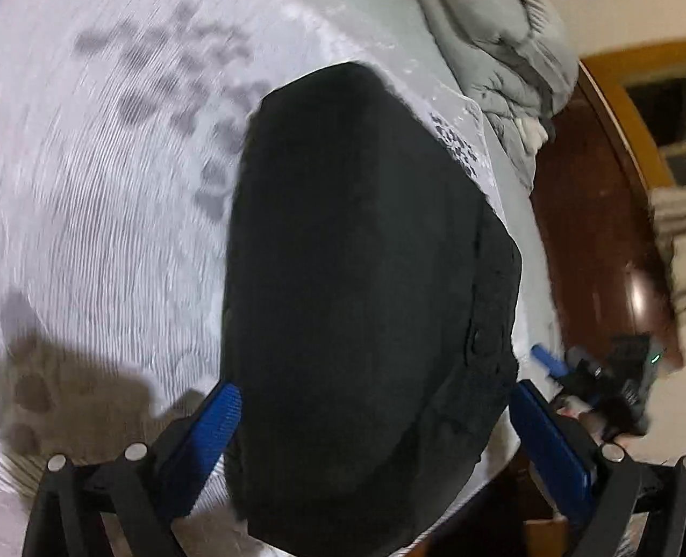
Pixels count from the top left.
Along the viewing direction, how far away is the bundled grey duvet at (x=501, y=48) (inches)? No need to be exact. 30
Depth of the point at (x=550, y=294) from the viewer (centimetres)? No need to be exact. 106
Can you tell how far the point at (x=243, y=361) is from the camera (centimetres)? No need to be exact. 13
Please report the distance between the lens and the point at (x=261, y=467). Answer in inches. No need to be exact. 5
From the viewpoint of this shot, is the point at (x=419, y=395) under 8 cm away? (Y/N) N
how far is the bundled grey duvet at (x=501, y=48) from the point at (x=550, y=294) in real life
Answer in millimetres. 893
